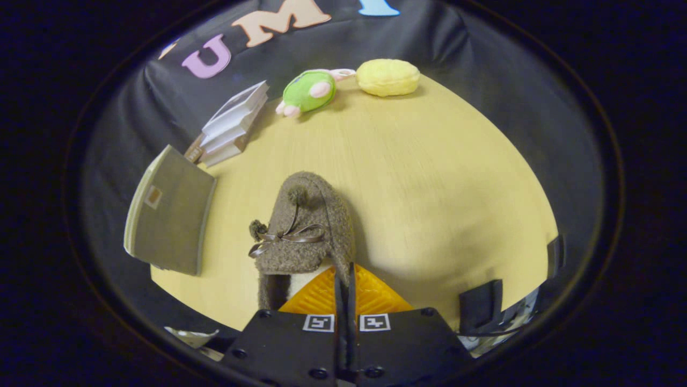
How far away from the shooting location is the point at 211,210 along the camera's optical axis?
321 mm

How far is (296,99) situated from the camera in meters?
0.32

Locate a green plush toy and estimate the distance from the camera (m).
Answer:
[308, 91], 0.305 m

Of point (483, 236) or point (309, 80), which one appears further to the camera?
point (309, 80)

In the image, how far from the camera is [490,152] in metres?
0.22

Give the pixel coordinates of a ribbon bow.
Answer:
(287, 236)

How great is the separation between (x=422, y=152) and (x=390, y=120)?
110 mm

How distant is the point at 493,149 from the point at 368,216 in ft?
0.89

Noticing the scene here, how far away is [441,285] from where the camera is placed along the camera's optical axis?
0.16 m

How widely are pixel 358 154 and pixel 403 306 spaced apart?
0.844ft

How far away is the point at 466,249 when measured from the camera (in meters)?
0.18

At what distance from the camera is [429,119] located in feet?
0.94

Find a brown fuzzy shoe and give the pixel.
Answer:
(306, 226)

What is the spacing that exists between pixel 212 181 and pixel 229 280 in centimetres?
28.2

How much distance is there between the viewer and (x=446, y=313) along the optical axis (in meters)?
0.14

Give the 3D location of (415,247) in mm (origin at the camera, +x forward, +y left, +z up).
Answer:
(195, -82, -65)

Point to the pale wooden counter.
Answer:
(429,183)

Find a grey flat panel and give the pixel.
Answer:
[169, 212]

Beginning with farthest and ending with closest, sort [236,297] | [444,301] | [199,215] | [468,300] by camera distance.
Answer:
[199,215] > [236,297] > [444,301] > [468,300]

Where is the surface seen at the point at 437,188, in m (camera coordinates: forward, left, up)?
(0.223, -0.124, 0.019)

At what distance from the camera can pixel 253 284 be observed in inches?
8.55

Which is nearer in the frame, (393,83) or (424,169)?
(424,169)
